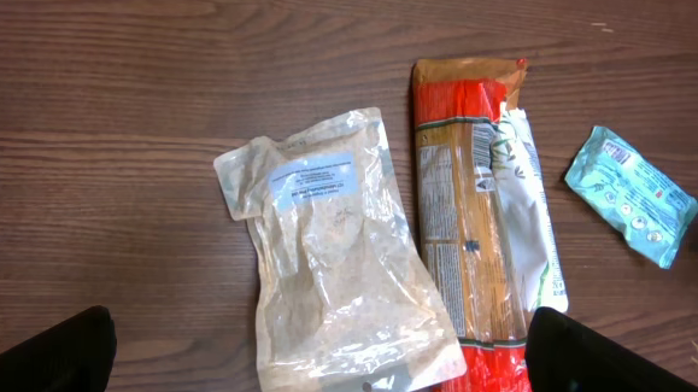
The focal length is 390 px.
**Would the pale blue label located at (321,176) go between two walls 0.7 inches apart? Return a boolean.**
False

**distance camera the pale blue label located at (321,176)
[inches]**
12.3

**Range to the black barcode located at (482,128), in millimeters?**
313

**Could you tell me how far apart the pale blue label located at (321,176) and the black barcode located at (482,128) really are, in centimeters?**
13.5

